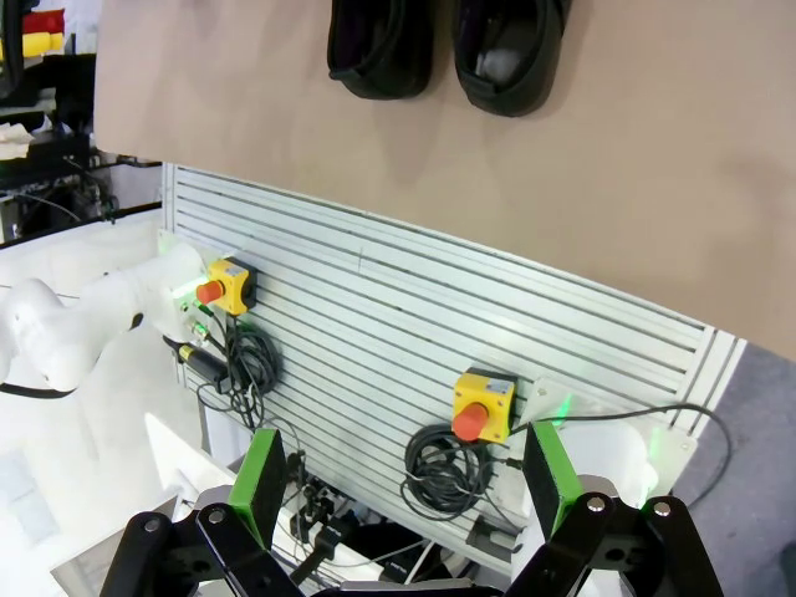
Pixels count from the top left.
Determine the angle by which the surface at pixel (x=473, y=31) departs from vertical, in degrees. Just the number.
6
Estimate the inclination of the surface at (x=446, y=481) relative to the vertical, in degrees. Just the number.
77
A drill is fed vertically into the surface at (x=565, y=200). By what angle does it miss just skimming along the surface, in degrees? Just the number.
90
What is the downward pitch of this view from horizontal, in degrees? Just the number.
53
